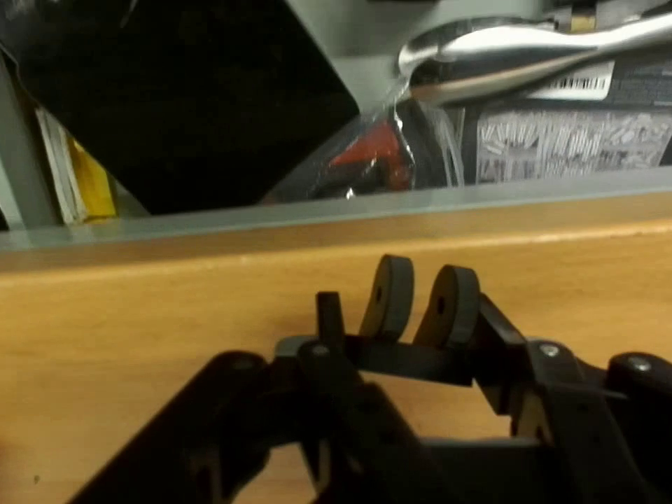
From where this photo was taken, how far away is the spot at (24, 127)? Answer in cm. A rough figure will do. Spell it out. Answer: thirty-two centimetres
Along the viewing direction, how far away is the spot at (33, 110)? Answer in cm. A rough figure will do. Spell it out. Answer: thirty-three centimetres
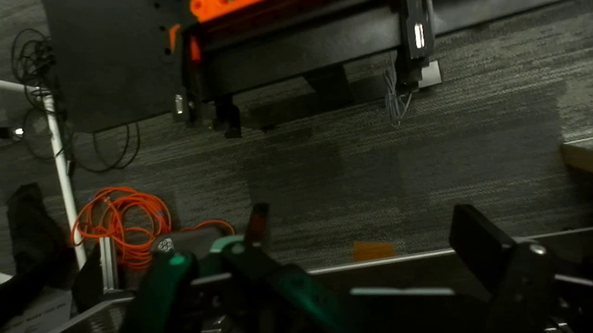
From where this photo was taken, how far away is the spot at (480, 157)? Answer in cm. A rough figure will do. Spell it out. Answer: one hundred five centimetres
Along the viewing direction, how far away is the spot at (476, 194)? Answer in cm. A rough figure will do. Spell it out. Answer: one hundred six centimetres
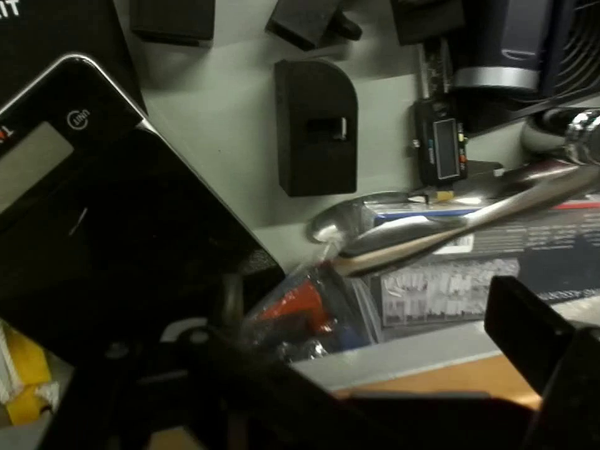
From where this photo was taken, how far away is the spot at (206, 67)? Answer in cm. A rough figure will do. Spell it out. Answer: thirty centimetres
Along the viewing direction, how far away is the spot at (272, 271)? Answer in cm. A rough figure will do. Spell it out. Answer: thirty-one centimetres
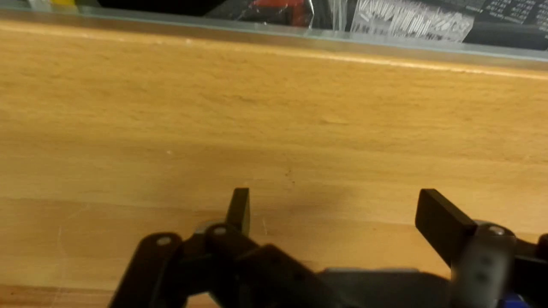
From where this photo was taken, how far away is the spot at (191, 171)? Answer in cm. A rough figure will do. Spell it out. Answer: twenty centimetres
Along the viewing direction, how far away is the spot at (53, 256)? Answer in cm. A rough figure will do. Spell it out. Answer: twenty-four centimetres
